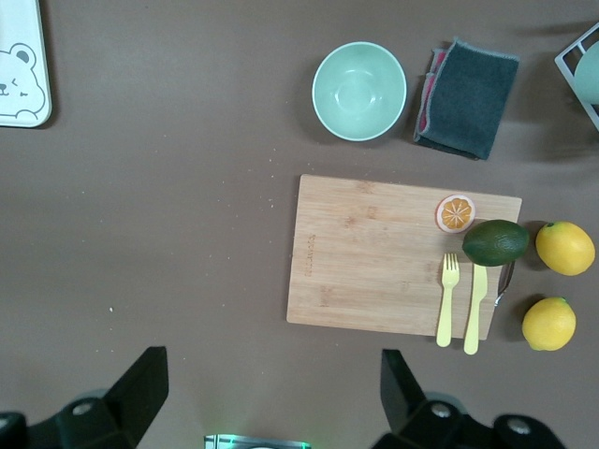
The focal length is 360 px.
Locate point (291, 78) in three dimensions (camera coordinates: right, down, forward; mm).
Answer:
(-14, -208, 507)

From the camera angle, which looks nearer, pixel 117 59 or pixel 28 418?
pixel 117 59

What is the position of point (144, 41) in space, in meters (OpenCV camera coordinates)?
(-0.218, -0.256, 0.498)

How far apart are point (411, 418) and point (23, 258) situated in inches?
26.52

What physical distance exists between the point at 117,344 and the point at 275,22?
569 millimetres

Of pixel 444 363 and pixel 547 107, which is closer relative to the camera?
pixel 547 107

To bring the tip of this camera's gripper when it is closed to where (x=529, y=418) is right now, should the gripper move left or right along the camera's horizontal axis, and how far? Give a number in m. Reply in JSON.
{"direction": "right", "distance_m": 0.073}

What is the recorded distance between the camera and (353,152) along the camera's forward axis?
1.740ft

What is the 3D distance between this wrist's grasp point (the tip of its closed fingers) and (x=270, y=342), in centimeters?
46.8

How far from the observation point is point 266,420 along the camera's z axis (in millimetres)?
649

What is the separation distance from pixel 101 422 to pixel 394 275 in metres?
0.503

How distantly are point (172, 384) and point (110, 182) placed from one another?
36.2cm

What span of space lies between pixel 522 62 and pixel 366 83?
0.221m

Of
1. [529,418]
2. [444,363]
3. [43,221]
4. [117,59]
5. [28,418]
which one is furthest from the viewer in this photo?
[28,418]

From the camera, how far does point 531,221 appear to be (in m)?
0.551

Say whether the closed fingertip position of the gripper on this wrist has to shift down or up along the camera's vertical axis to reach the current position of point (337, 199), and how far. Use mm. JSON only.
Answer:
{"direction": "up", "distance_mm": 98}

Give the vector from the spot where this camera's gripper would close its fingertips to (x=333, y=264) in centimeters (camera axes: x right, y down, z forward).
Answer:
(6.0, -0.1, 39.5)

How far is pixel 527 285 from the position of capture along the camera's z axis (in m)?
0.577

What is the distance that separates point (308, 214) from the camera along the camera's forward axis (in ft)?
1.771

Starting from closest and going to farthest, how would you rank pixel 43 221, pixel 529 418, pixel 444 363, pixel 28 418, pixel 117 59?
pixel 529 418
pixel 117 59
pixel 43 221
pixel 444 363
pixel 28 418

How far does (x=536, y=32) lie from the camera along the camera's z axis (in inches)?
19.23

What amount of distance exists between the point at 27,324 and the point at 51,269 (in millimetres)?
113

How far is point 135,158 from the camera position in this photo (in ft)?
1.763

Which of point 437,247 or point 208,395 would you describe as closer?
point 437,247

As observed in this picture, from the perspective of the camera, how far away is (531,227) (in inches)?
21.80

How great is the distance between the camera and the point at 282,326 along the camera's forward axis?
601mm

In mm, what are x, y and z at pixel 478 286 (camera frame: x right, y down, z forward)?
(275, 94, 560)
